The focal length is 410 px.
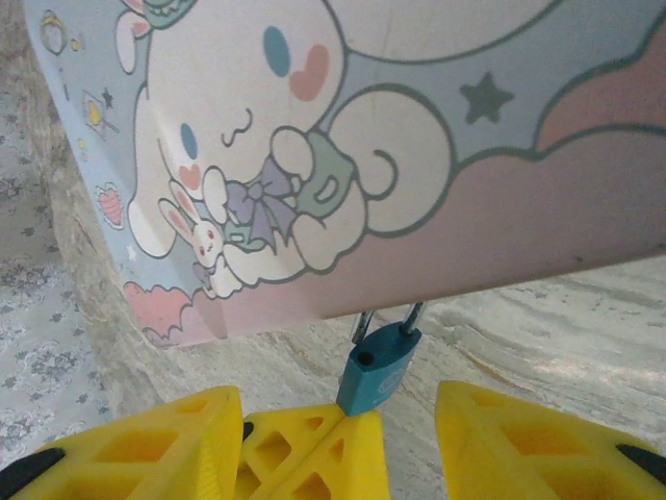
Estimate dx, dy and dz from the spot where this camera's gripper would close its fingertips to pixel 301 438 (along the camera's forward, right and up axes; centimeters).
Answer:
(3.6, -1.2, -2.5)

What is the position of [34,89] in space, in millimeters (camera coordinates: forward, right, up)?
(387, -288, 155)

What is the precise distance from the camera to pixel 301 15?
0.197 feet

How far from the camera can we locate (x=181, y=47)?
8.2 centimetres

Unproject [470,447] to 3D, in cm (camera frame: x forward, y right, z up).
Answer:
(7.2, 2.4, -3.5)

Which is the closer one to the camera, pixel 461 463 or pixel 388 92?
pixel 388 92

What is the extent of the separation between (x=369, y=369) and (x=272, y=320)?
3.7cm

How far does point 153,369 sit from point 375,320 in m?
0.275

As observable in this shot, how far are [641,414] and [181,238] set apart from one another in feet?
0.437

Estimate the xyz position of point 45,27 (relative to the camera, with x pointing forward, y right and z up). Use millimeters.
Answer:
(126, -90, 70)

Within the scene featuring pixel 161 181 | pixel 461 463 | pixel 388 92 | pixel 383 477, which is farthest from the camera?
pixel 383 477

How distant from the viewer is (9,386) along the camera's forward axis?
49.1cm

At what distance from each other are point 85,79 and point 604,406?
0.178 m

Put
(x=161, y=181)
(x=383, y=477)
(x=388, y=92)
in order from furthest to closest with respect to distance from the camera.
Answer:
1. (x=383, y=477)
2. (x=161, y=181)
3. (x=388, y=92)

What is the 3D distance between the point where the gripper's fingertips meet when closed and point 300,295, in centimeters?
3.2

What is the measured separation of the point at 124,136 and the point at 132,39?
2.6 cm

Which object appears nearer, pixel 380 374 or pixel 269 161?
pixel 269 161

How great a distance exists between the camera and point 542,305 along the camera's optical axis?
0.400 feet

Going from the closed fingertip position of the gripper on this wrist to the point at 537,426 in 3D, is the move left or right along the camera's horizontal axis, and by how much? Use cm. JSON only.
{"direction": "right", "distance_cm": 3.5}

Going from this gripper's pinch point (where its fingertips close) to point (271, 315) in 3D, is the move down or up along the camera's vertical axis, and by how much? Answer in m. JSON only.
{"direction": "up", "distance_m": 0.022}

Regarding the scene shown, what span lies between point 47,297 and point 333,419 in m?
0.542

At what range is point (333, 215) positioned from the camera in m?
0.067

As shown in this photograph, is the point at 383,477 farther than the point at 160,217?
Yes

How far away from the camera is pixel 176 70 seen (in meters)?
0.085

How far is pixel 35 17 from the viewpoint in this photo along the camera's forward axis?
5.05 inches

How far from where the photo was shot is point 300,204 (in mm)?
71

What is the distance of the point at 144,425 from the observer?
0.072 metres
